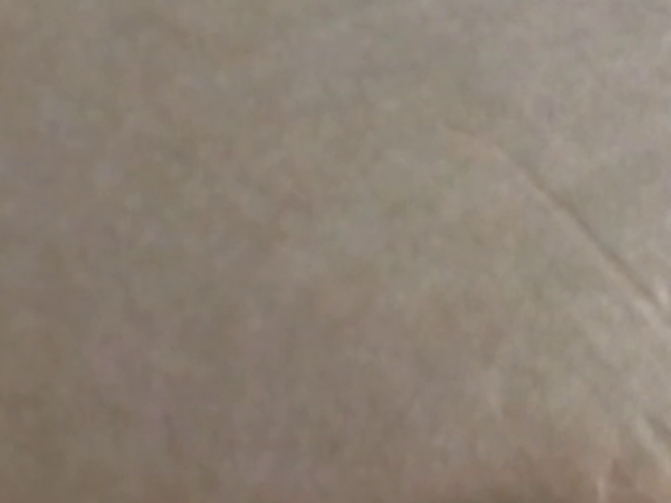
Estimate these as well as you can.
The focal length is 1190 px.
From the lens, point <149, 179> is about fourteen centimetres away.
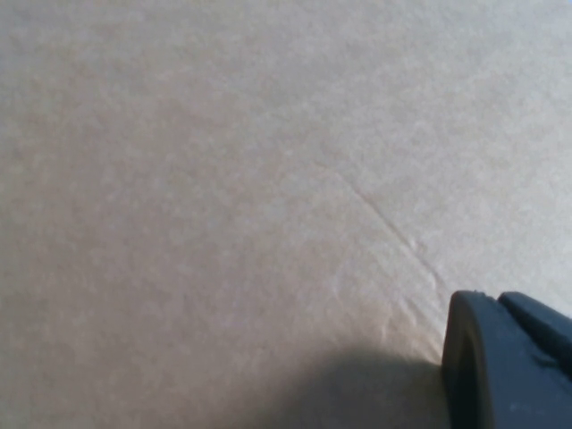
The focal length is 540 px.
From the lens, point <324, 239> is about fourteen centimetres away.
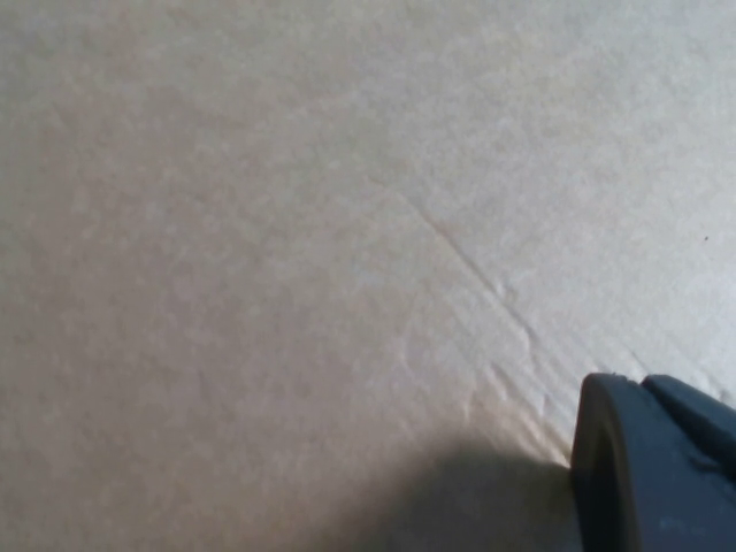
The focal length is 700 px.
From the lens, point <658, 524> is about eight centimetres away.
